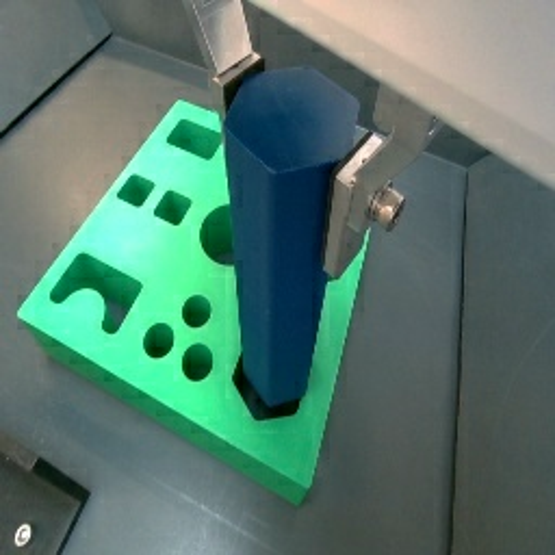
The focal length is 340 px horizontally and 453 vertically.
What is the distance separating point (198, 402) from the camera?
225 millimetres

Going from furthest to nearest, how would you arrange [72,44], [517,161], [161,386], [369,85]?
[72,44] > [369,85] > [161,386] > [517,161]

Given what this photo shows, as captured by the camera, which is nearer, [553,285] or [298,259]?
[298,259]

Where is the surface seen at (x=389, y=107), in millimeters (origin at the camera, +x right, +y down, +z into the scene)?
(32, -35, 93)

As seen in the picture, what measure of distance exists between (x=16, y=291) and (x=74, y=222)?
7.4 cm

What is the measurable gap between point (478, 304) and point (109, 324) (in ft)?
1.060

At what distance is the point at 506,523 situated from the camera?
0.219 meters

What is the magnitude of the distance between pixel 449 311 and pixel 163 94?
0.408 meters

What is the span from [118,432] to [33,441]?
0.204 feet

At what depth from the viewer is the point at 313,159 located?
112 mm

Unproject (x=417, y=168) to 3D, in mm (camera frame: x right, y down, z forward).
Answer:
(184, -103, 423)

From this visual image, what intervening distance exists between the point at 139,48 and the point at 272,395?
1.568ft

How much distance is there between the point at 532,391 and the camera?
24.5 centimetres

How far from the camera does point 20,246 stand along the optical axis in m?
0.333

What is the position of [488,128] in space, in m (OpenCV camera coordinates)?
(0.043, -0.022, 0.066)

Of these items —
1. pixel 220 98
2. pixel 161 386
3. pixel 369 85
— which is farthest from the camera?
pixel 369 85

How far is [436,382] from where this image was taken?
0.971 ft

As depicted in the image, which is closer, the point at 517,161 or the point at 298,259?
the point at 517,161

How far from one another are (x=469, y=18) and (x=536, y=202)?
0.330m

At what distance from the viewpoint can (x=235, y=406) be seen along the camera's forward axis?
0.738 feet

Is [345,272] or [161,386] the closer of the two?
[161,386]

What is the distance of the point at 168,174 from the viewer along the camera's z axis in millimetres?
319

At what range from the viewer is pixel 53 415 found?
263 millimetres
